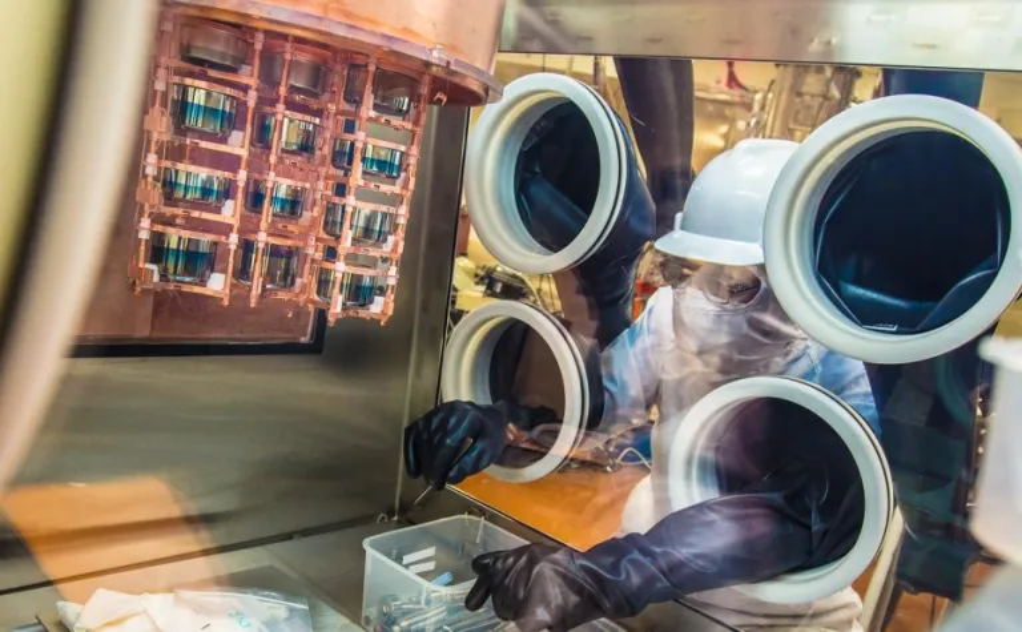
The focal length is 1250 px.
**Question:** Say the depth of the white hard hat. Measure in m.
**Answer:** Approx. 1.98m.

